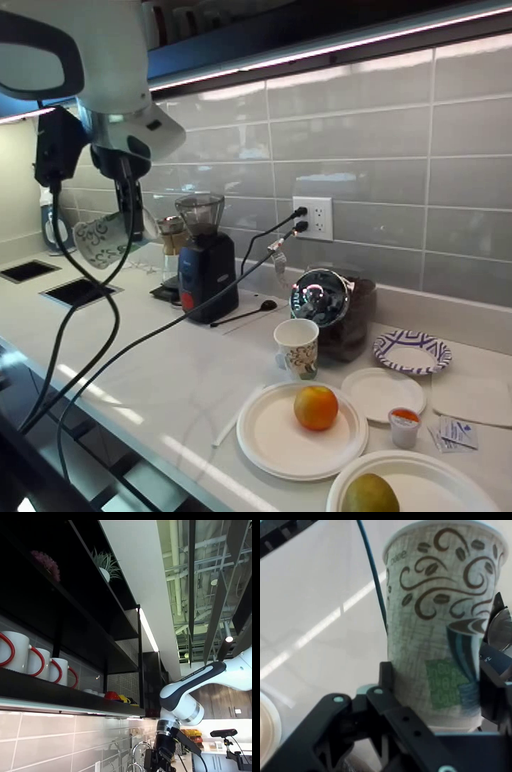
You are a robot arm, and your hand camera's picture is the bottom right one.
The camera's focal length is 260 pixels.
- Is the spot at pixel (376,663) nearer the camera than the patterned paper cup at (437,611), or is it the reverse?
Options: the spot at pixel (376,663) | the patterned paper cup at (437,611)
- the patterned paper cup at (437,611)
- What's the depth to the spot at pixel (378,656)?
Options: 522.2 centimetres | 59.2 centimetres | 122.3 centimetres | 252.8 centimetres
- 59.2 centimetres
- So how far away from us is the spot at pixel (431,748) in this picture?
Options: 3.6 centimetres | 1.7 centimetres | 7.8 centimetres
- 7.8 centimetres
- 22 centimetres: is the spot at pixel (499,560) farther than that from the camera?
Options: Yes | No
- No
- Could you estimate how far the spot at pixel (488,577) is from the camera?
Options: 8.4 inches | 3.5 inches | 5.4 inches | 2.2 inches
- 5.4 inches
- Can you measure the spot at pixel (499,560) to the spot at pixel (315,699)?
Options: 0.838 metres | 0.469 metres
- 0.469 metres
